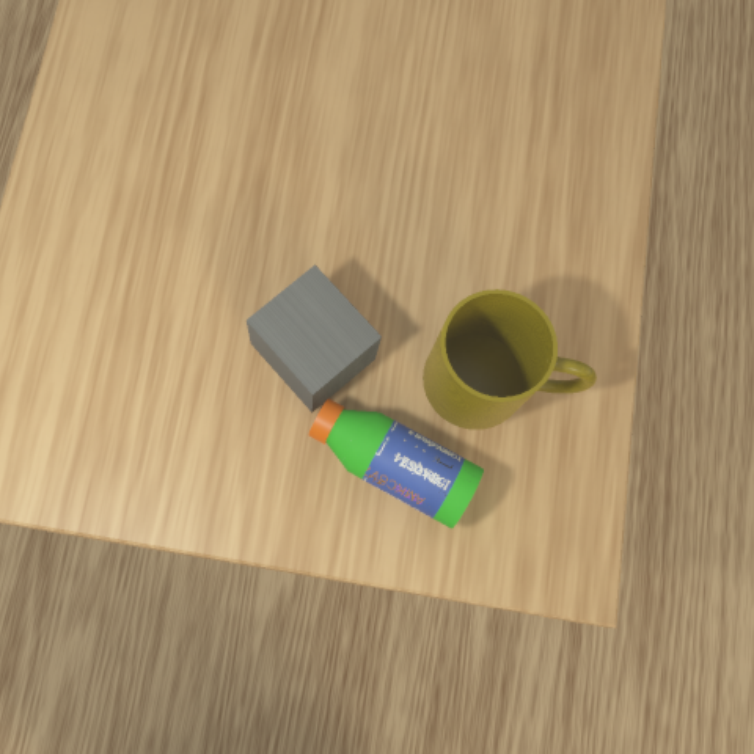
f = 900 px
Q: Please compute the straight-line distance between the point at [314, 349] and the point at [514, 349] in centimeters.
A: 15 centimeters
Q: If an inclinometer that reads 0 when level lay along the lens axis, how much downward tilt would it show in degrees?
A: 74 degrees
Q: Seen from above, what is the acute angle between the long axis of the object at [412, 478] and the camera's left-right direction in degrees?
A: 28 degrees
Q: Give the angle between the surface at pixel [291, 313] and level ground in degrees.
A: 0 degrees
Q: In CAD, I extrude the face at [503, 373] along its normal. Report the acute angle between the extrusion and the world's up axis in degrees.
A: 0 degrees
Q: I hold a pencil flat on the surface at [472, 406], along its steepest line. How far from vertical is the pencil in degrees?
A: 0 degrees
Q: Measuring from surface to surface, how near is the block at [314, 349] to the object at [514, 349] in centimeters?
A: 4 centimeters
